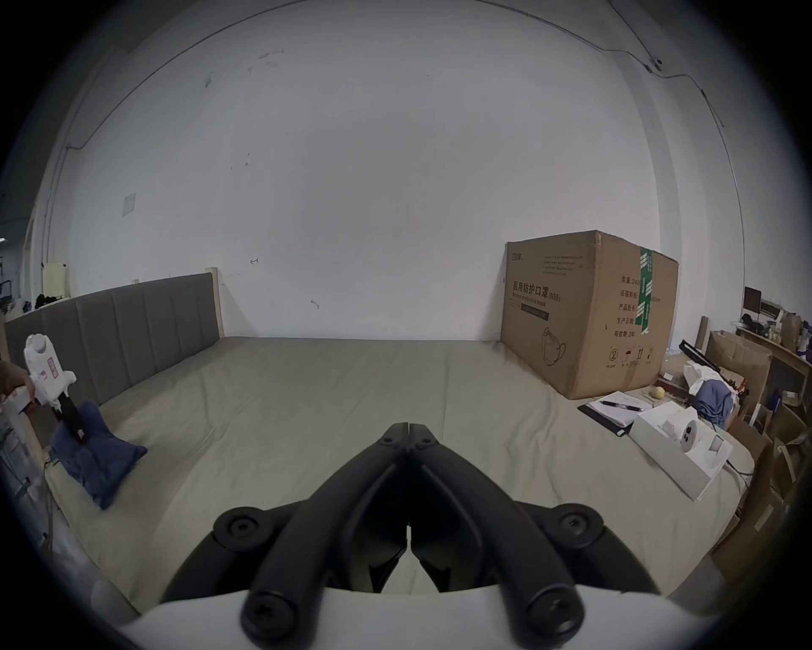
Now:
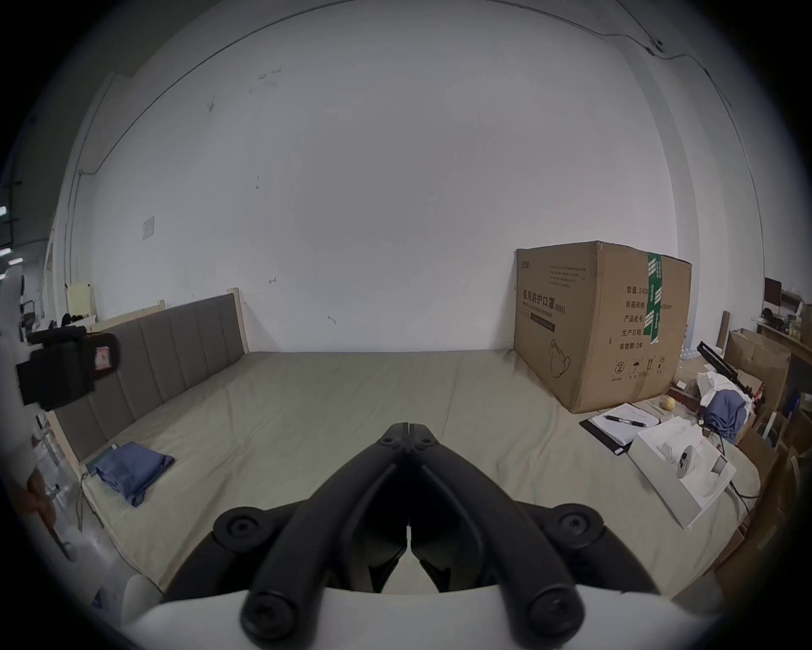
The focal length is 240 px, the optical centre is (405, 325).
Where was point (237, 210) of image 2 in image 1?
[223, 186]
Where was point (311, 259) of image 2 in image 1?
[297, 239]
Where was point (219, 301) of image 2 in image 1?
[196, 280]
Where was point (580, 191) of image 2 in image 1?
[570, 192]
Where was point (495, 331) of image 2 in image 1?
[482, 323]
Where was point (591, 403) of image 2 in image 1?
[586, 390]
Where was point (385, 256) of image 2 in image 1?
[375, 240]
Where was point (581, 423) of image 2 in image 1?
[579, 408]
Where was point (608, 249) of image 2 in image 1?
[605, 238]
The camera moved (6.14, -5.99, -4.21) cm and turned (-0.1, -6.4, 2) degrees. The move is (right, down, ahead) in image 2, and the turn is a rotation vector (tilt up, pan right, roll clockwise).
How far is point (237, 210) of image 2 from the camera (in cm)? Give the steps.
Same point in image 1: (223, 186)
Lens distortion: too large to triangulate
Depth ≈ 106.1 cm
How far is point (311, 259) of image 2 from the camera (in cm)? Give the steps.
Same point in image 1: (297, 239)
Lens distortion: too large to triangulate
Depth ≈ 112.2 cm
